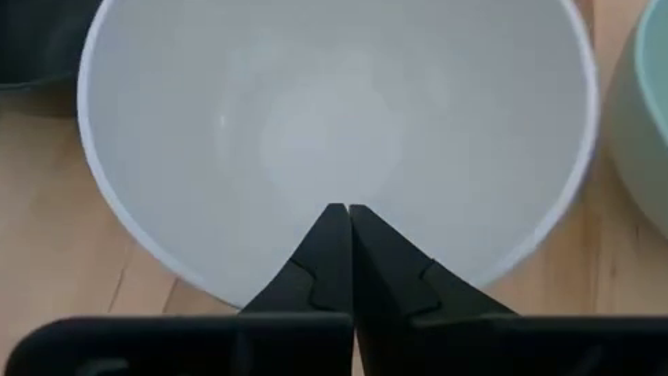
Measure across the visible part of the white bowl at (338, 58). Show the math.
Physical size ≈ 14.2 cm
Opposite edges: (80, 114), (594, 70)
Apparent size = sqrt((594 - 80)^2 + (114 - 70)^2) = 516 px
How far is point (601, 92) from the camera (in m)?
0.239
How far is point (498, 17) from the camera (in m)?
0.150
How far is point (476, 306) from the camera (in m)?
0.061
